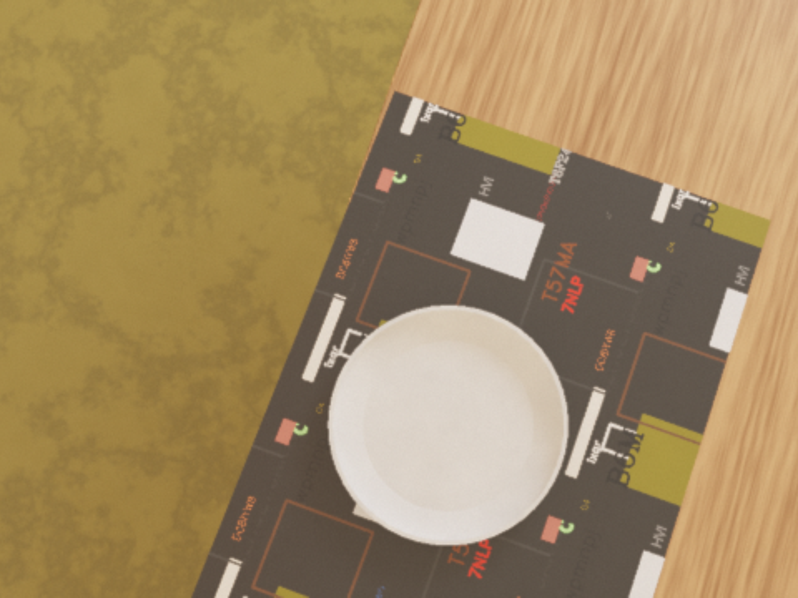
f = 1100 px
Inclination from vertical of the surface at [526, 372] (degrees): 69 deg
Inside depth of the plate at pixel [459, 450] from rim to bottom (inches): 0.8 inches
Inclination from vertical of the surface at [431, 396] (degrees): 90 deg
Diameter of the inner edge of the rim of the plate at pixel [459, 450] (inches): 9.3 inches
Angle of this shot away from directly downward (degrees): 12 deg
